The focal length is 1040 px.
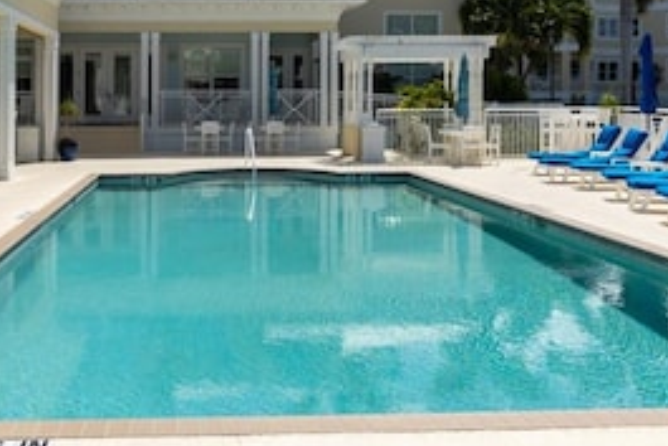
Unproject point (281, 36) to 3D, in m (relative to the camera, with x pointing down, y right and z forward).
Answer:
(-5.22, -1.45, 29.10)

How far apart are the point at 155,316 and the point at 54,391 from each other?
6.93 feet

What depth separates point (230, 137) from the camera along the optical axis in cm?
2529

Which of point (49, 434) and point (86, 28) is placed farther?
point (86, 28)

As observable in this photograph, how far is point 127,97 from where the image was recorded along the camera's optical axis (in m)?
28.2

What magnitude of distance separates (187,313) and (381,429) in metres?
4.00

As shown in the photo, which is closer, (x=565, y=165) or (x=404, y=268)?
(x=404, y=268)

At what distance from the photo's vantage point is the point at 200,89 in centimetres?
2823

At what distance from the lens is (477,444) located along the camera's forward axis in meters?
4.27

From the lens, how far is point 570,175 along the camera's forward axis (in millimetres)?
18505

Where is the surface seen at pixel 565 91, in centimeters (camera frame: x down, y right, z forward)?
(-608, 1076, 4717)

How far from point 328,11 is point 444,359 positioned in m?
18.9

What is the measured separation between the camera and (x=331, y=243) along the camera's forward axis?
12134mm

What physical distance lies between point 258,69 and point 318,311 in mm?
17788

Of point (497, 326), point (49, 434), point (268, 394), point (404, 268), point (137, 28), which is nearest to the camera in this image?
point (49, 434)

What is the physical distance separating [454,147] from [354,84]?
3.40 metres

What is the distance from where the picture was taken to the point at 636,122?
1884 cm

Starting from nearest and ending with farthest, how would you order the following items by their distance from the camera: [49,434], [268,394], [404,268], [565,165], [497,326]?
[49,434]
[268,394]
[497,326]
[404,268]
[565,165]

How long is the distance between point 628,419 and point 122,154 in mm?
21117

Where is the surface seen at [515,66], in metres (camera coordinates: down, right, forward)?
(-5.61, 6.52, 36.63)

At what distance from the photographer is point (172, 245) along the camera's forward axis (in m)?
11.9

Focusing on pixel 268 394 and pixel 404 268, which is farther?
pixel 404 268

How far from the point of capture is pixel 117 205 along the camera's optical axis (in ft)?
52.6
